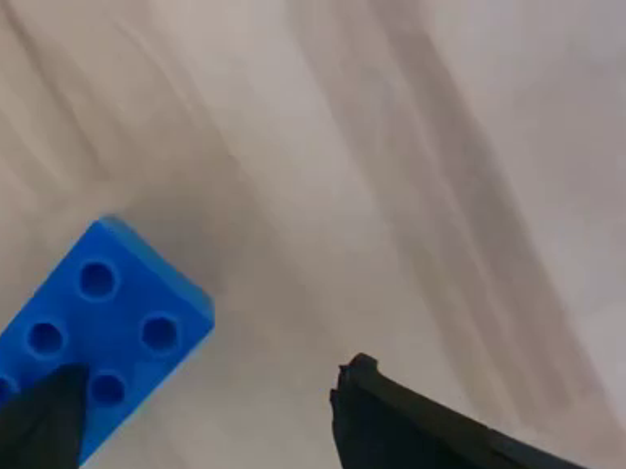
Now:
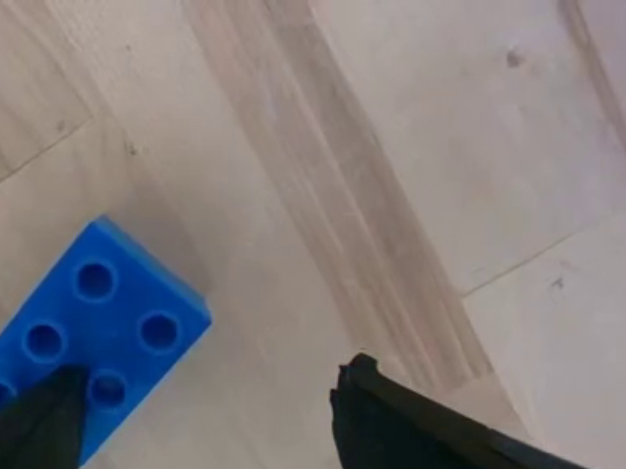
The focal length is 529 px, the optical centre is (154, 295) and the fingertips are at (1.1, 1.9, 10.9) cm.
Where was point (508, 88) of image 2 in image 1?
out of view
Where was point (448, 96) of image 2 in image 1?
[565, 99]
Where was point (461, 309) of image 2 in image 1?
[572, 329]
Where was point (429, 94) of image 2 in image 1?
[543, 98]
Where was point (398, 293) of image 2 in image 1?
[501, 309]
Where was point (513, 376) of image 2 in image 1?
out of view
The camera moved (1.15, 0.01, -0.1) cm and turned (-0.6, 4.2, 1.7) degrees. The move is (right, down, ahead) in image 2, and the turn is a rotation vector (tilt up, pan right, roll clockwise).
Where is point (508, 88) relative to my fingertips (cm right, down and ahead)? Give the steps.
Match in image 1: out of view, so can't triangulate
Depth ≈ 11.1 cm
Right of the camera = (x − centre x) × depth ÷ focal length = (508 − 154) × 11.1 ÷ 529 = 7.4 cm
Down from the camera = (y − centre y) × depth ÷ focal length = (88 − 295) × 11.1 ÷ 529 = -4.3 cm
From the fingertips = (right, down, depth) − fingertips = (7.4, -4.3, 11.1) − (1.1, 1.9, 10.9) = (6.3, -6.2, 0.2) cm
Is that point where the fingertips would close? no
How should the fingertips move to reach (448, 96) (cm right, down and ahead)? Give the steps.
Match in image 1: (565, 99)
Lens distortion: small
With the camera's turn undone = (565, 99) rotated by (0.6, -4.2, -1.7) degrees = (502, 92)
Shift in x = 502 − 448 = 54 px
Pixels from centre = 502 − 154 = 348 px
Depth = (focal length × move right − pixels from centre × move ahead) ÷ shift = (529 × 1.15 − 348 × (-0.1)) ÷ 54 = (608.35 − (-34.8)) ÷ 54 = 643.15 ÷ 54 = 11.9 cm
Right of the camera = (x − centre x) × depth ÷ focal length = (448 − 154) × 11.9 ÷ 529 = 6.6 cm
Down from the camera = (y − centre y) × depth ÷ focal length = (96 − 295) × 11.9 ÷ 529 = -4.5 cm
From the fingertips = (right, down, depth) − fingertips = (6.6, -4.5, 11.9) − (1.1, 1.9, 10.9) = (5.5, -6.4, 1.0) cm
Is that point where the fingertips would close? no
